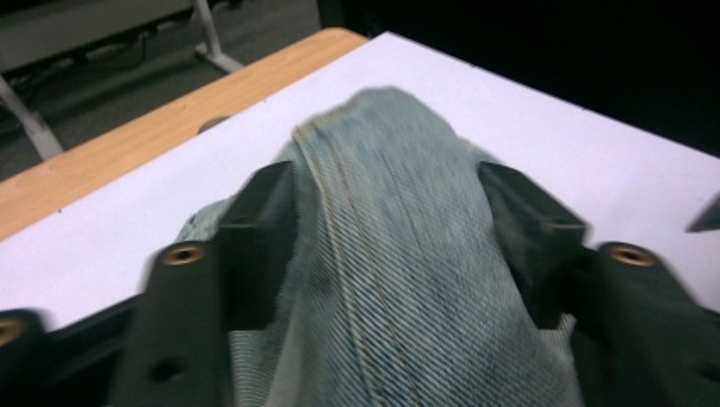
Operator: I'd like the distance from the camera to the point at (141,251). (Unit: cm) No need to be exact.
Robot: Approximately 26 centimetres
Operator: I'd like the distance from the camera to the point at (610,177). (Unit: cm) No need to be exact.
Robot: Approximately 31 centimetres
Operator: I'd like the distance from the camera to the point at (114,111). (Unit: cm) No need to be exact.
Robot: Approximately 149 centimetres
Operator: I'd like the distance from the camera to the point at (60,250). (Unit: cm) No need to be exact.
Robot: Approximately 26 centimetres
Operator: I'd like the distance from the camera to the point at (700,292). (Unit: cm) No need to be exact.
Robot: Approximately 24 centimetres
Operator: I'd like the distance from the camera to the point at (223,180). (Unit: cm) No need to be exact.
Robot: Approximately 30 centimetres
